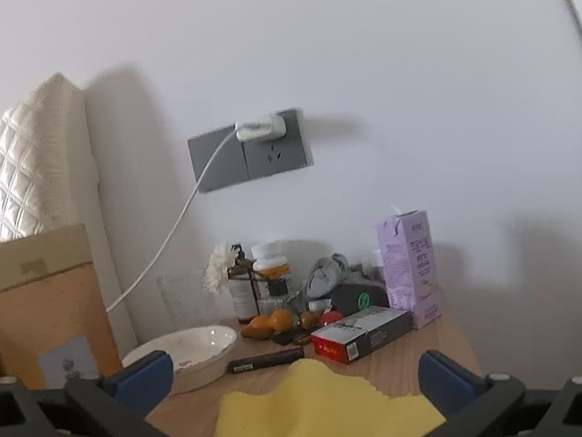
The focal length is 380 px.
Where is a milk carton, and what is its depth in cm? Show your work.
Location: (408, 266)
Edges: (399, 214), (419, 328)
Size in the image = sqrt((419 - 399)^2 + (328 - 214)^2) = 116 px
Physical size ≈ 11.7 cm
Distance = focal length * physical size / size in the image = 380 * 11.7 / 116 = 38.3 cm
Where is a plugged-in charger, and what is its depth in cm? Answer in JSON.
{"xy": [261, 127], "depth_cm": 45.0}
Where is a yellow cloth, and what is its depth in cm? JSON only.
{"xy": [319, 417], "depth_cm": 20.4}
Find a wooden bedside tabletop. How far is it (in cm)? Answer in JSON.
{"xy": [396, 372], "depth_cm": 29.9}
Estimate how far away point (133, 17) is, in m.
0.504
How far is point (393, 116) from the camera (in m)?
0.460
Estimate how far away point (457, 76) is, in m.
0.416
